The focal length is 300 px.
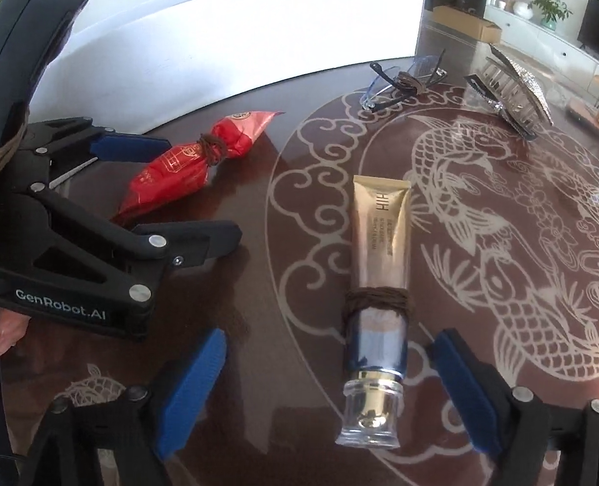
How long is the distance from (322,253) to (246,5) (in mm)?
206

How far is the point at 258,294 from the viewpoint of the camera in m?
0.13

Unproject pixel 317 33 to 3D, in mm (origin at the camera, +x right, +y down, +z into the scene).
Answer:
(12, -195, 233)

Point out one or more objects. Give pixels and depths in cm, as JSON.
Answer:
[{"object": "gold cream tube", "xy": [379, 265], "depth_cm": 11.8}]

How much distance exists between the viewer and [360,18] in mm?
236

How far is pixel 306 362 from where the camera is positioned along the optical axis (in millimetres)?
115

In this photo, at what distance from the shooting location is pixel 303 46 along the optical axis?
0.24 meters

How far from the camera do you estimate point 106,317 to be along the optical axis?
8.5 cm

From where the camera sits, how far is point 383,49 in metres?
0.28

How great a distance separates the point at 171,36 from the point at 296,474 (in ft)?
0.91

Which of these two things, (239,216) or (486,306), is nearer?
(486,306)

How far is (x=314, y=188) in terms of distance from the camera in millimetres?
171

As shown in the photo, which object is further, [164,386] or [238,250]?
[238,250]

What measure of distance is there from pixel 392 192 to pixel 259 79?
0.18m

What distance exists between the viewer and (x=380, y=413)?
0.08 m

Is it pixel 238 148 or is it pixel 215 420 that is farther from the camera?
pixel 238 148

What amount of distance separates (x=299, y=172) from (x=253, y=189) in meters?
0.03

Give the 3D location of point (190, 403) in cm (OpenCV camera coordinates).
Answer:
(-3.3, 4.7, 7.6)
